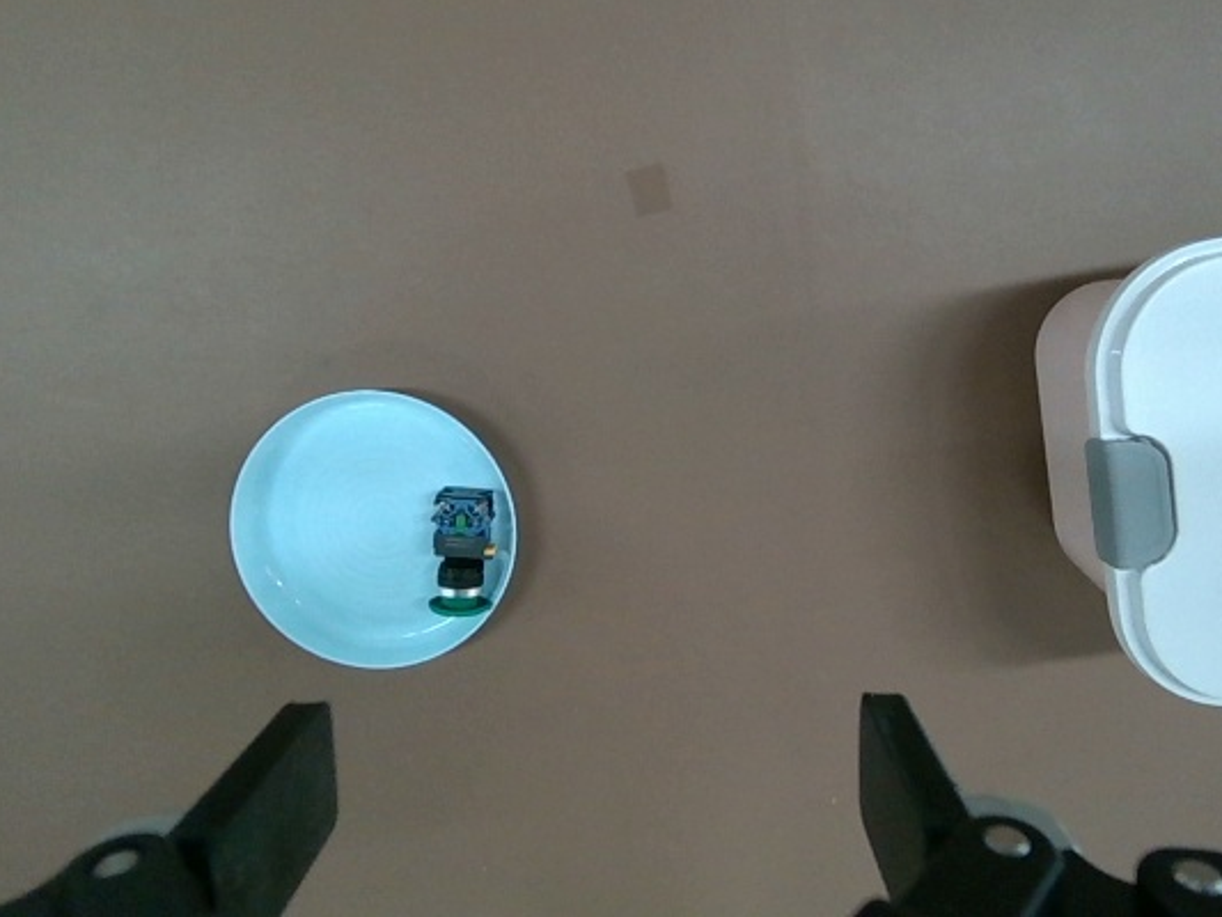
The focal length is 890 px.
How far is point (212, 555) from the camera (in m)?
0.589
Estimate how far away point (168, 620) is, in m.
0.595
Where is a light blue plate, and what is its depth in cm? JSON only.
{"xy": [338, 487], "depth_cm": 58.2}
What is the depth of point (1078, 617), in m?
0.593
